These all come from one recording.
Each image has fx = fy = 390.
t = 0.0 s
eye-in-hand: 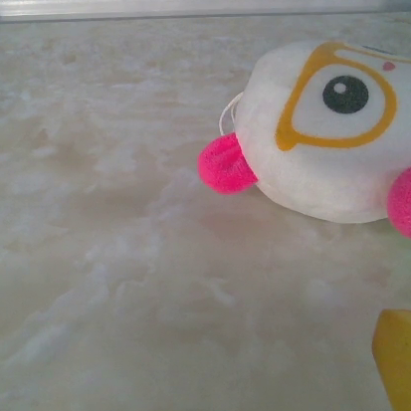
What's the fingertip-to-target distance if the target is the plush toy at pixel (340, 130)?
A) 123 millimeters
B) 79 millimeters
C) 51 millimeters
A) 123 millimeters

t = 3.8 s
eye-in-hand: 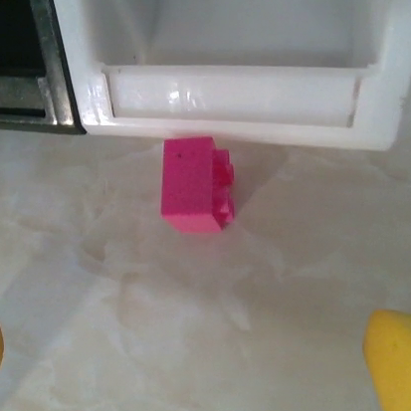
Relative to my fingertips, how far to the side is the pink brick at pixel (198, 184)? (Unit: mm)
6 millimeters to the right

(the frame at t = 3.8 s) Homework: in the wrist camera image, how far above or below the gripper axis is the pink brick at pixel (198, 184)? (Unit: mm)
10 millimeters up

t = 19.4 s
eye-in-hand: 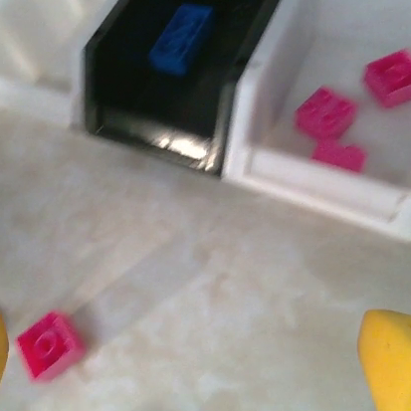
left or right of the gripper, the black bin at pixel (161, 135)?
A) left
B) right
A) left

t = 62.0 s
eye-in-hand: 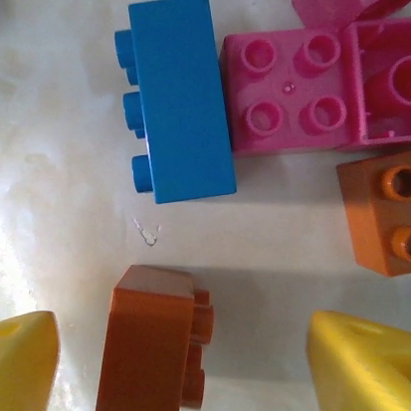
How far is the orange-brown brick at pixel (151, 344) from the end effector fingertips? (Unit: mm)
9 millimeters

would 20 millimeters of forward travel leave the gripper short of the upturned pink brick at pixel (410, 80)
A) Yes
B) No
A) Yes

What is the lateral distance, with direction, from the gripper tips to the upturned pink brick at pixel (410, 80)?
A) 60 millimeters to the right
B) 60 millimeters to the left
A) 60 millimeters to the right

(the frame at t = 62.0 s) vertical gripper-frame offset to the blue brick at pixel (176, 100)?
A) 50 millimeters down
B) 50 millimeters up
B) 50 millimeters up

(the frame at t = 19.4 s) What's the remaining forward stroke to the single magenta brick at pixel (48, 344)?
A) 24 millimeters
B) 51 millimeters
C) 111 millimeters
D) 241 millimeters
C) 111 millimeters

